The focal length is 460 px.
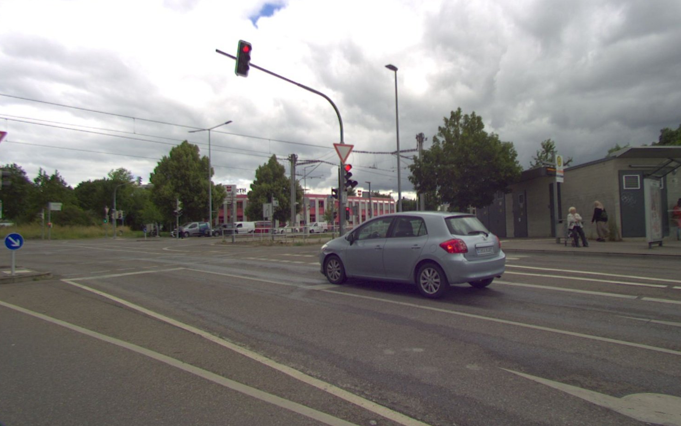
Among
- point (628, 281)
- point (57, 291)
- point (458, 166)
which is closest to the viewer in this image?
point (628, 281)

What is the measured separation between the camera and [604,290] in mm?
7832

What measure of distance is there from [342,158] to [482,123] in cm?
1173

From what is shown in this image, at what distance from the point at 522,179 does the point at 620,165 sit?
317 inches

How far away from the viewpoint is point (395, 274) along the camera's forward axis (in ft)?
28.3

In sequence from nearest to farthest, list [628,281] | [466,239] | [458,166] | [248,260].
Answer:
[466,239] → [628,281] → [248,260] → [458,166]

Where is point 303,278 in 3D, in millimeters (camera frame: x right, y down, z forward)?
(-807, 1441, 10572)

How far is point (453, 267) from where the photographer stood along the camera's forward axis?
7668 millimetres

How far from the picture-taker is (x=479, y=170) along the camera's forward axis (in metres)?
24.3

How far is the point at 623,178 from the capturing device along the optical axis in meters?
18.3

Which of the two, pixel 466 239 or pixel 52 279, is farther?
pixel 52 279

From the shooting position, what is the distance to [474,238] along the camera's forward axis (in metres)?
7.87

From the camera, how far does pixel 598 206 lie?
18286mm

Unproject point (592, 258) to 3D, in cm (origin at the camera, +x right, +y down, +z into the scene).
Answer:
(717, 126, 1266)

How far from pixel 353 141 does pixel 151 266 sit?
7767 mm

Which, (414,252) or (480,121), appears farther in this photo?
(480,121)

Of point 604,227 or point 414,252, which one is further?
point 604,227

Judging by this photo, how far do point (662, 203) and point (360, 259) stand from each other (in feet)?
39.4

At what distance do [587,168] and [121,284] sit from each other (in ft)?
62.3

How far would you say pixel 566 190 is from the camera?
21.9 m

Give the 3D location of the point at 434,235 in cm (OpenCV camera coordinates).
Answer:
(165, 39, 799)

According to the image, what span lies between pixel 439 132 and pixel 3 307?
2163 cm

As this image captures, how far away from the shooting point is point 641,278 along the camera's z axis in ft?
29.6
